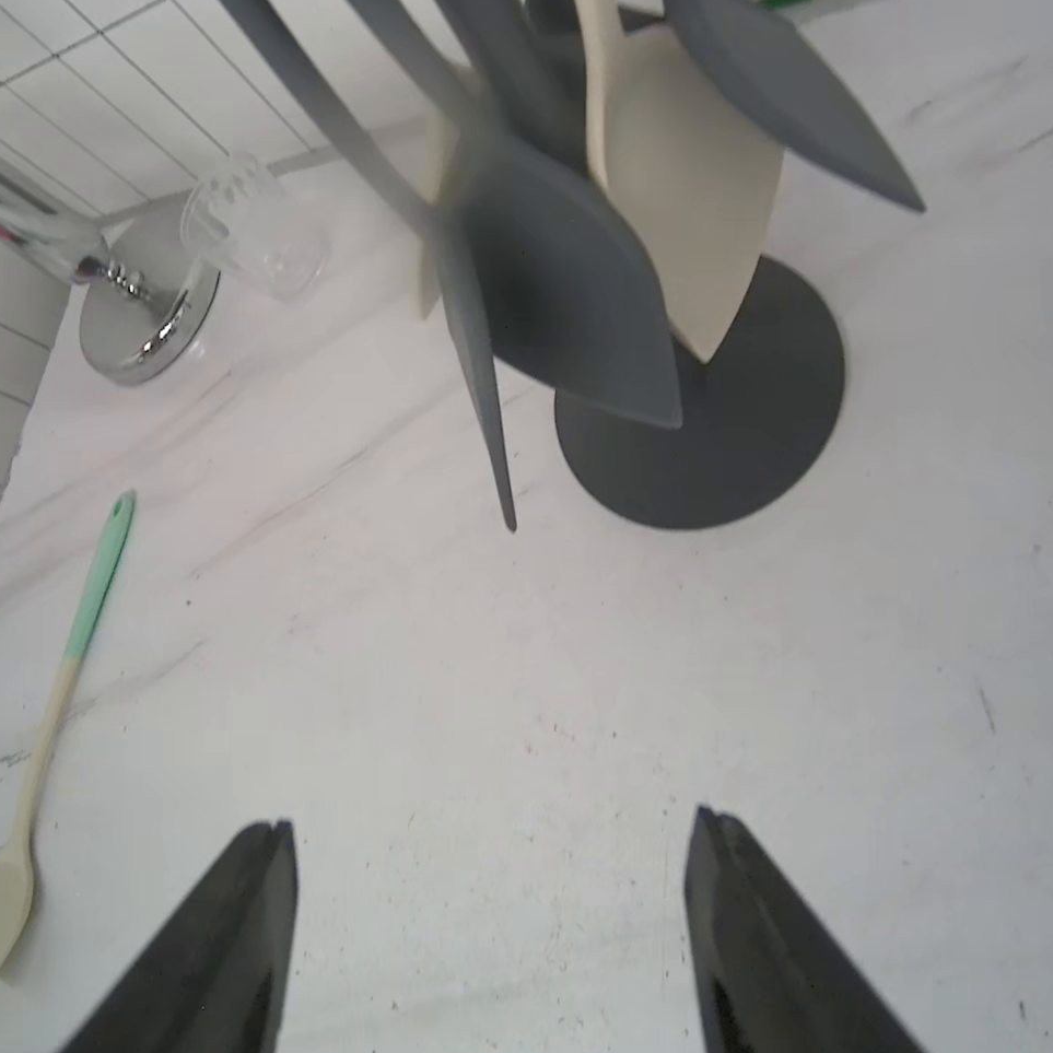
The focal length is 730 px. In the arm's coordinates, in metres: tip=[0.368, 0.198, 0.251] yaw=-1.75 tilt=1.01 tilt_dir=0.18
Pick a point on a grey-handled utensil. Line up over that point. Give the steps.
Grey-handled utensil: pixel (749, 79)
Going straight down, the gripper lands at: (783, 840)
Error right in the picture: about 0.046 m, ignoring height (the point only appears left of the landing spot because of the viewpoint)
Error up in the picture: about 0.180 m
Picture right, in the arm's axes = (cos(yaw), sin(yaw)) = (cos(-1.75), sin(-1.75)) = (-0.178, -0.984)
Picture up, in the arm's axes = (-sin(yaw), cos(yaw)) = (0.984, -0.178)
Move = error right * picture right + error up * picture up = 0.046 * (-0.178, -0.984) + 0.180 * (0.984, -0.178) = (0.169, -0.077) m
Target = tip + move = (0.368, 0.198) + (0.169, -0.077) = (0.537, 0.121) m
Distance to move = sqrt(0.169^2 + (-0.077)^2) = 0.186 m
Lined up before the move (within 0.02 m)? 0.186 >= 0.02, so no
